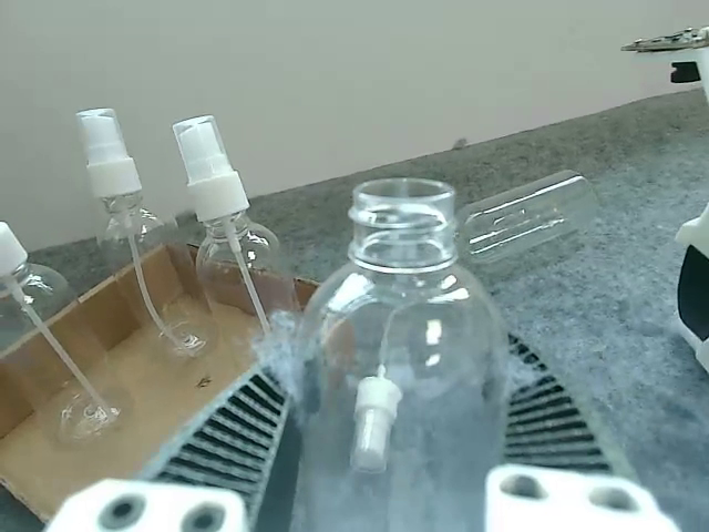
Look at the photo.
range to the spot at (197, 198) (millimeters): 215
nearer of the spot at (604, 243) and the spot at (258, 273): spot at (258, 273)
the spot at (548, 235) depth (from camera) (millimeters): 349
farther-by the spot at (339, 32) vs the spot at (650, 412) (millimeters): 179
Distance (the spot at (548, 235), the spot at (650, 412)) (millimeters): 152
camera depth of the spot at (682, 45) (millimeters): 205
